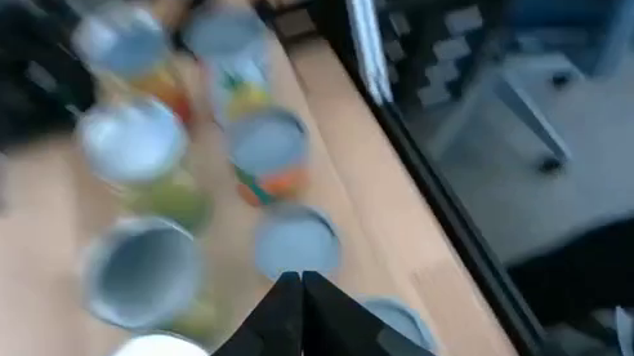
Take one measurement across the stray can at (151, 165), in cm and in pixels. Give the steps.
Real size ~ 5.3 cm
Opposite edges: (109, 181), (185, 153)
Apparent size = sqrt((185 - 109)**2 + (181 - 153)**2) = 81 px
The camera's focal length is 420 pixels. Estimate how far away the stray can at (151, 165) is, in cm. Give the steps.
Distance from the camera = focal length * real size / apparent size = 420 * 5.3 / 81 = 27.5 cm
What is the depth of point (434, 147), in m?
1.317
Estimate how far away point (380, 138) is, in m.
0.435
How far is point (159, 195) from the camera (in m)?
0.285
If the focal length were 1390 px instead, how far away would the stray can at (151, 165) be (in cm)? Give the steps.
Distance from the camera = focal length * real size / apparent size = 1390 * 5.3 / 81 = 91.0 cm
